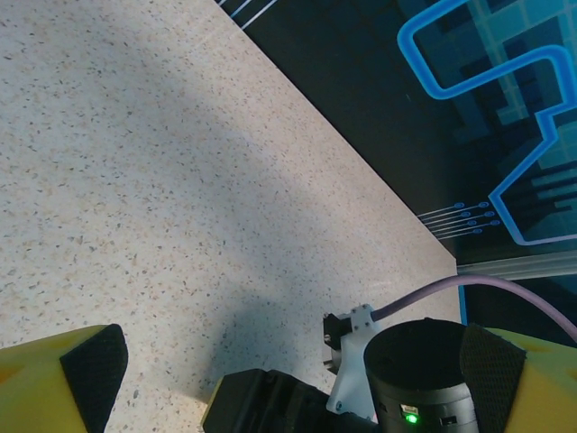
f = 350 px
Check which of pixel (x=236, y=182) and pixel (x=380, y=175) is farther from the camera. Pixel (x=380, y=175).
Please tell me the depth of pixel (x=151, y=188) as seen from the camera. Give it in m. Approx. 0.290 m.
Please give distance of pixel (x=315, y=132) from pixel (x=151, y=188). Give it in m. Approx. 0.280 m.
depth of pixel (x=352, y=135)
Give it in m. Approx. 0.565 m.
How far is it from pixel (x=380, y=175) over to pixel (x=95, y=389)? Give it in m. Approx. 0.606 m.
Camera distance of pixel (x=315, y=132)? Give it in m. Approx. 0.505 m.
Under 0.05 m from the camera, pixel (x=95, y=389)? Nope.
